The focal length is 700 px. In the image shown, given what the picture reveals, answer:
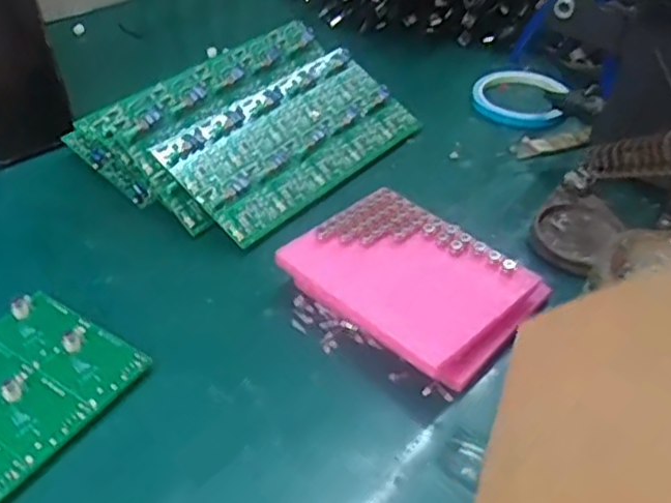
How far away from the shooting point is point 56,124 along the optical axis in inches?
22.80

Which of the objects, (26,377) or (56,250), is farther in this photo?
(56,250)

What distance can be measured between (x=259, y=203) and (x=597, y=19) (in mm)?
280

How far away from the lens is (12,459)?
0.376m

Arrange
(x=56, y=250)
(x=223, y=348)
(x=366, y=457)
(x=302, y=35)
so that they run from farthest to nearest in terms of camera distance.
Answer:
(x=302, y=35)
(x=56, y=250)
(x=223, y=348)
(x=366, y=457)

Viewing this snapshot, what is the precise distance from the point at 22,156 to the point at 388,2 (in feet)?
1.285

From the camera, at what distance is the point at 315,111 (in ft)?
1.941

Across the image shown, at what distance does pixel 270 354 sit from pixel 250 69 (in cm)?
26.5

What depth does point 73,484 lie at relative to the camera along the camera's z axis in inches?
14.59

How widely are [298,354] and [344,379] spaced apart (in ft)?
0.113

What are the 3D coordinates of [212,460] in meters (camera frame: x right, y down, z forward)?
(-0.068, 0.116, 0.389)

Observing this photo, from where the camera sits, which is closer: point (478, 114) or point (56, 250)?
point (56, 250)

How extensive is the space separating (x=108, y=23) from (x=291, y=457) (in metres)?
0.580

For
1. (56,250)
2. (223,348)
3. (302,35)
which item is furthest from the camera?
(302,35)

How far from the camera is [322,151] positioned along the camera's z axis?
57.4 centimetres

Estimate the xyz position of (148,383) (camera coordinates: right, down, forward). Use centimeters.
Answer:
(-11.4, 8.0, 42.3)

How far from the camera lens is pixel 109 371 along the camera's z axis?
421 mm

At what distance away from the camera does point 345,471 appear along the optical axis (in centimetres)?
39.0

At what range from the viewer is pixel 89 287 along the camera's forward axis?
1.575 feet

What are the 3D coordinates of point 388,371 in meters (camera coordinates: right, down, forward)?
(0.033, 0.074, 0.437)

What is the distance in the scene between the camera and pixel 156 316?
0.463m

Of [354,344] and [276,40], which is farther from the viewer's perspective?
[276,40]
